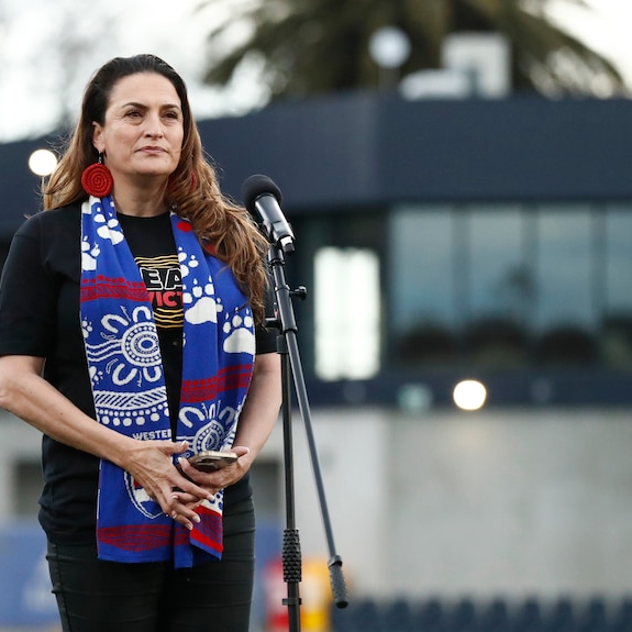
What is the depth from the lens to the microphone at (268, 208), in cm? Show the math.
Opposite edges: (260, 174), (284, 252)
Real size parallel to the image plane ≈ 19.3 cm
Size in the image = √((284 - 260)² + (252 - 174)²) = 82 px
Focal length ≈ 3470 px
Distance from the camera = focal length · real size / size in the image = 3470 · 19.3 / 82 = 816.7 cm
